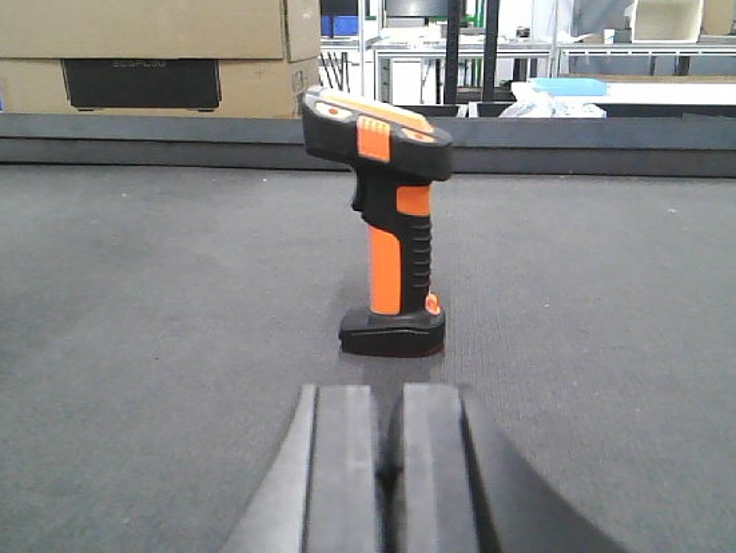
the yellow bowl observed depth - No yellow bowl visible
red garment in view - N
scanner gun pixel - (393,242)
